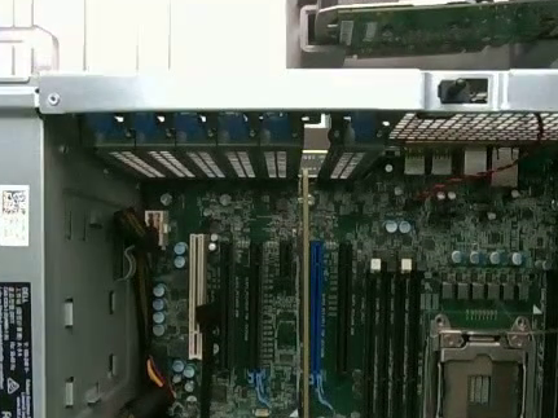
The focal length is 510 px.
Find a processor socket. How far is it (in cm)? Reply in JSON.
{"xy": [480, 370], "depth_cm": 35.3}
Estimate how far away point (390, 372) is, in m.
0.36
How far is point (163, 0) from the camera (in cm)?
37.0
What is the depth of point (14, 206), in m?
0.22
